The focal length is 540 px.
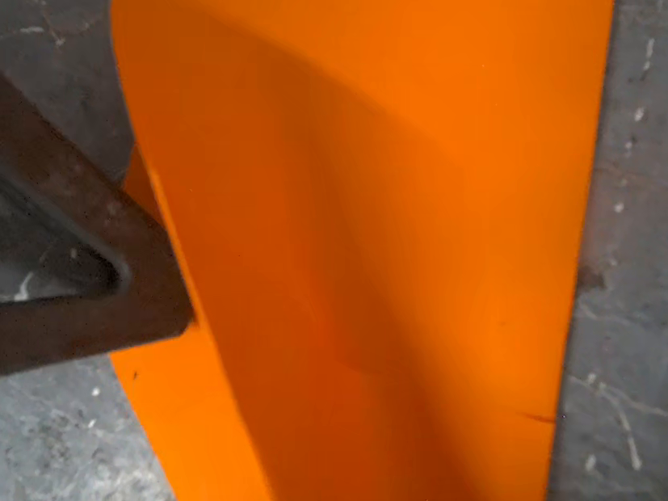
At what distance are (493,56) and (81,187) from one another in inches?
3.11

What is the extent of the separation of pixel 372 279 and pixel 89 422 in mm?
66

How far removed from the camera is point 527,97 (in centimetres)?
10.4

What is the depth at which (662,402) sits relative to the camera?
3.58 inches

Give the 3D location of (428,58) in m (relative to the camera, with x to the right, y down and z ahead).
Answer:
(0.019, -0.036, 0.110)

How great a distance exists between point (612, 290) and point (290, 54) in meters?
0.079

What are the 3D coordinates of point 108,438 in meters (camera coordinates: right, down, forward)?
(-0.046, 0.037, 0.116)

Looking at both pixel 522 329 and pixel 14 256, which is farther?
pixel 14 256

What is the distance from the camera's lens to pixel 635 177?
0.324 feet

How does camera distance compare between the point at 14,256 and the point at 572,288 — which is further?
the point at 14,256

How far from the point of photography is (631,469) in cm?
9.0

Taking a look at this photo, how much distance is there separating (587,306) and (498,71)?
4.6 centimetres

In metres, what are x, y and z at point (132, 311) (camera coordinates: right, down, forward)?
(-0.036, 0.010, 0.101)

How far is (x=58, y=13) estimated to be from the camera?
0.455ft

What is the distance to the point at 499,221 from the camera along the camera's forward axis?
101mm

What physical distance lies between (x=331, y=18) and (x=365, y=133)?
0.026 metres

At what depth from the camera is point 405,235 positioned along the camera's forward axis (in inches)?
4.13

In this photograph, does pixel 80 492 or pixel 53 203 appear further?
pixel 80 492

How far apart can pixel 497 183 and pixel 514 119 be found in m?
0.012

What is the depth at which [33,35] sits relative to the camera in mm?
139

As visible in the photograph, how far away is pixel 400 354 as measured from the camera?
0.101 meters
